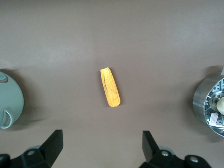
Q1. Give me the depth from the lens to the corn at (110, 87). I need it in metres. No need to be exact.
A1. 0.51 m

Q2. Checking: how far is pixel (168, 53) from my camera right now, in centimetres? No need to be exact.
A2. 52 cm

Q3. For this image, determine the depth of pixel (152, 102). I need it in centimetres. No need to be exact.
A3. 55 cm

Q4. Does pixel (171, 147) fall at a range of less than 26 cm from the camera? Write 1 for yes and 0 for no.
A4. 0

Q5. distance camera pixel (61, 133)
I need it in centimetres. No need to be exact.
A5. 15 cm

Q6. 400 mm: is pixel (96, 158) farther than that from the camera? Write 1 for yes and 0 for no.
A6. 1

